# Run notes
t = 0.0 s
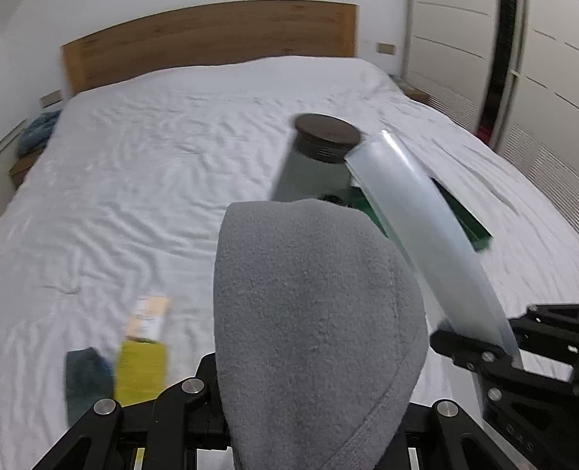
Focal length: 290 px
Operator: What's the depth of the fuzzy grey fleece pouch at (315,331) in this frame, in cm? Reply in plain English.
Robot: It's 6.5 cm away.
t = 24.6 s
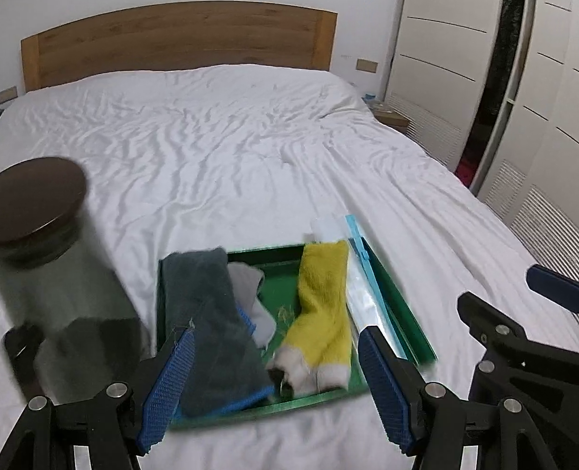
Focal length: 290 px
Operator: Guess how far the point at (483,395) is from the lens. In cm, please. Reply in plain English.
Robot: Maybe 9.0 cm.
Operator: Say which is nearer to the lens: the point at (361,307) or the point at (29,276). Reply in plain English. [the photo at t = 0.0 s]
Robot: Pretty sure it's the point at (361,307).
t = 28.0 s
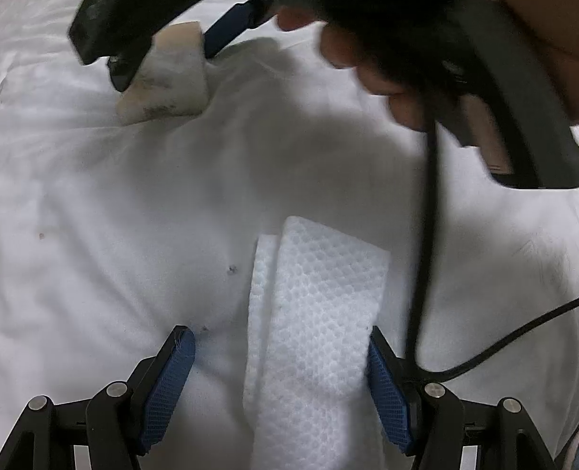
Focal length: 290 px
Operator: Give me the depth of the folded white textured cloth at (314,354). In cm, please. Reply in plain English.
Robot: Around 9.7 cm.
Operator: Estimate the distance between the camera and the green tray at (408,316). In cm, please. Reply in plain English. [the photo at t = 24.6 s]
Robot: The camera is 35.1 cm from the green tray at (408,316).
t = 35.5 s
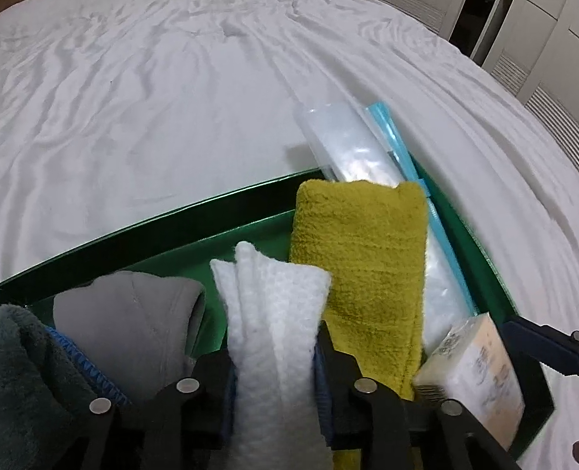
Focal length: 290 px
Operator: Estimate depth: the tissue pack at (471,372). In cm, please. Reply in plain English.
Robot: Around 10.5 cm.
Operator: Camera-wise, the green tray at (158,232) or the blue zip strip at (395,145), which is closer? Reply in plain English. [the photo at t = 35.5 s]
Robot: The green tray is nearer the lens.
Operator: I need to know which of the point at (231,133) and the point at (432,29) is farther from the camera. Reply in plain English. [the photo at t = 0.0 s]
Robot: The point at (432,29) is further away.
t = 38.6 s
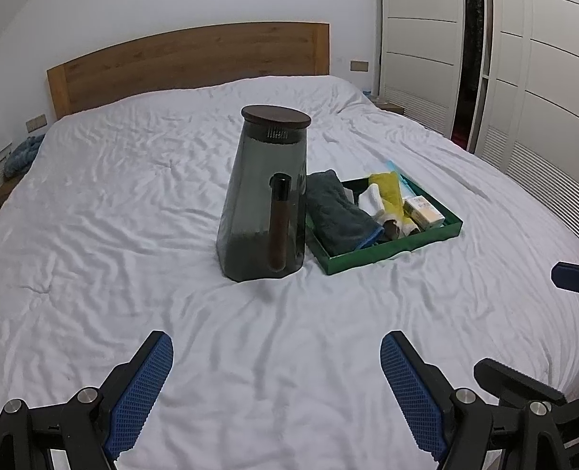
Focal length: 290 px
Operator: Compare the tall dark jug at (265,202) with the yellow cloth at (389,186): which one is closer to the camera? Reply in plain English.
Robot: It's the tall dark jug.
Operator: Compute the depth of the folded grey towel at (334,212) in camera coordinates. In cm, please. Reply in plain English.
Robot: Roughly 47.4 cm from the viewpoint.
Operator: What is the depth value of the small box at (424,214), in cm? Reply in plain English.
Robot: 51.4 cm, roughly.
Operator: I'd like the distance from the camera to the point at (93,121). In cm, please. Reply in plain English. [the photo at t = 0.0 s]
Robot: Its depth is about 96.0 cm.
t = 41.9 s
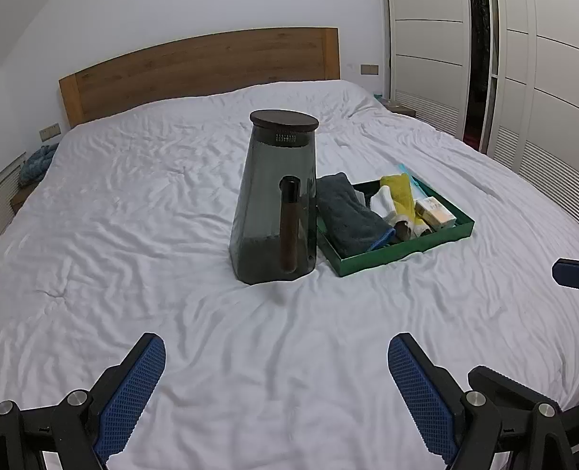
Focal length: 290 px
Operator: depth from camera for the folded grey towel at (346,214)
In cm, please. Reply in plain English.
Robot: Approximately 47.6 cm.
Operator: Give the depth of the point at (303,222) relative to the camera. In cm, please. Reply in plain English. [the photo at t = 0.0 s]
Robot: Approximately 8.4 cm.
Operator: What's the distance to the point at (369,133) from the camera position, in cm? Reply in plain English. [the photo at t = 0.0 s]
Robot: I'd estimate 83.1 cm.
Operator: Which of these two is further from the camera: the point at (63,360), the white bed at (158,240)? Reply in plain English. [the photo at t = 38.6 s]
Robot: The farther one is the white bed at (158,240).
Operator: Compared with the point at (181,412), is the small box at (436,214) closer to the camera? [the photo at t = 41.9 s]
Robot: nope
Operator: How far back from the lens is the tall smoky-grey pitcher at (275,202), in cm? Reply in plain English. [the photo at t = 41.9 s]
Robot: Looks like 37.8 cm.
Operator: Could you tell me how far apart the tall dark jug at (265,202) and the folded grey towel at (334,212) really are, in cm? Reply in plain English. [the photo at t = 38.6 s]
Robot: Looks like 14.4 cm.
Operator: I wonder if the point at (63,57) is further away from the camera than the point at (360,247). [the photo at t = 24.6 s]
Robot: yep
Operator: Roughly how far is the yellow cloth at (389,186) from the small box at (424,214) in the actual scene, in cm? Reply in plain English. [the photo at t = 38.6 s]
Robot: 10.1 cm or so.
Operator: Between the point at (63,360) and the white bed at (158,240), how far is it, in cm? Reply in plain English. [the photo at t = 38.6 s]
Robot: Best guess: 26.8 cm.
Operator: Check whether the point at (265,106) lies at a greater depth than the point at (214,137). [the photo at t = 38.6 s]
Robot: nope
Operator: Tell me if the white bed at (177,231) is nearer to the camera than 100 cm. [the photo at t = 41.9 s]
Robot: yep
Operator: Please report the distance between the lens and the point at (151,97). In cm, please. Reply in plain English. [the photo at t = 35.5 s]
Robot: The depth is 24.7 cm.
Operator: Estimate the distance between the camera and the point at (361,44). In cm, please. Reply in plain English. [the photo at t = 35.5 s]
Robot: About 36.9 cm from the camera.
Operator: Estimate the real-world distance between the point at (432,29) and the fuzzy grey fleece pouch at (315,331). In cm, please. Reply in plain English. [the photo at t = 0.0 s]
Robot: Roughly 230.0 cm in a straight line.
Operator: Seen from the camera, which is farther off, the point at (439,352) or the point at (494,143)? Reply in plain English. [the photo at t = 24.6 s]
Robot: Farther: the point at (494,143)
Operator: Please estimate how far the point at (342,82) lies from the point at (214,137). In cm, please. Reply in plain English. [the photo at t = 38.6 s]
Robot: Straight line: 91.6 cm.
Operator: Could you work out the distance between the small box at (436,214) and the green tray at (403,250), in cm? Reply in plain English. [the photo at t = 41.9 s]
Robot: 11.8 cm or so.
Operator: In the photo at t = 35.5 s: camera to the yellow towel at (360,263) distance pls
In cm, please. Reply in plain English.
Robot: Around 12.6 cm.
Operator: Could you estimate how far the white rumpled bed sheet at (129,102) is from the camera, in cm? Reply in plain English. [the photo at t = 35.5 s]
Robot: 24.2 cm or so.
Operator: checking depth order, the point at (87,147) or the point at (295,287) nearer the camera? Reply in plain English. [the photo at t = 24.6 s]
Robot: The point at (295,287) is in front.
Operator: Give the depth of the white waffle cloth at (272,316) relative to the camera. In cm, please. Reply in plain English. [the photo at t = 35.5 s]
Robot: About 11.0 cm.
